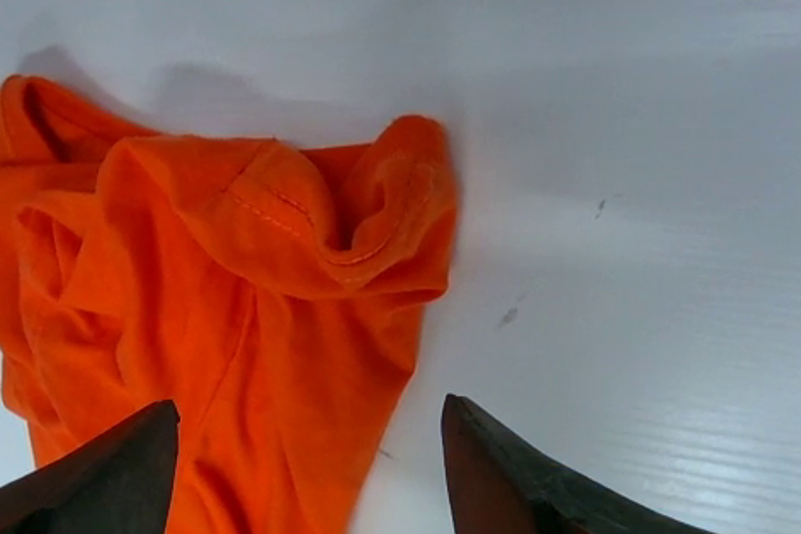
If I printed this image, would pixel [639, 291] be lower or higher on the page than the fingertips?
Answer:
higher
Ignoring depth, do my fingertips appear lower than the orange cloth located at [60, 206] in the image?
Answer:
yes
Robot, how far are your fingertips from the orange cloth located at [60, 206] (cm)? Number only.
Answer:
16.3
